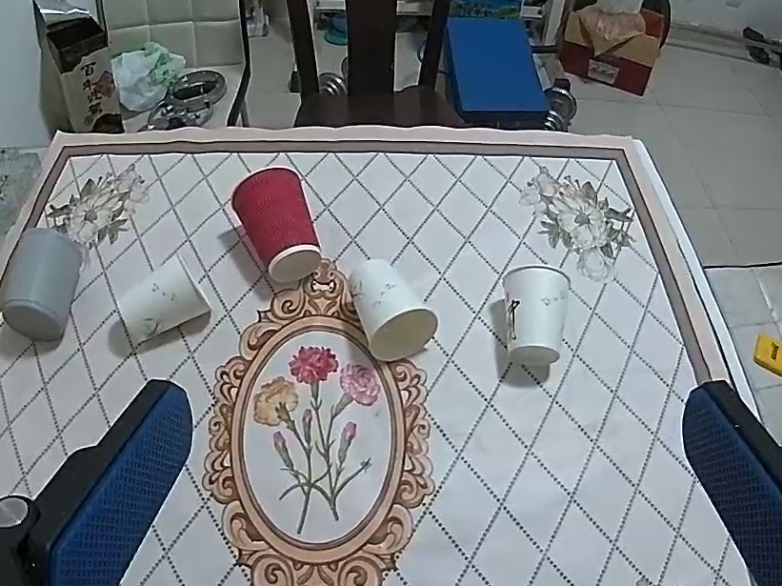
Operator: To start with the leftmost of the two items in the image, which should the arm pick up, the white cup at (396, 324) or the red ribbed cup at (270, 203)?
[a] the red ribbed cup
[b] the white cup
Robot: [a]
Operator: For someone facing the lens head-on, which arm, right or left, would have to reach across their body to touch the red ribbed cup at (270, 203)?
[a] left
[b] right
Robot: [a]
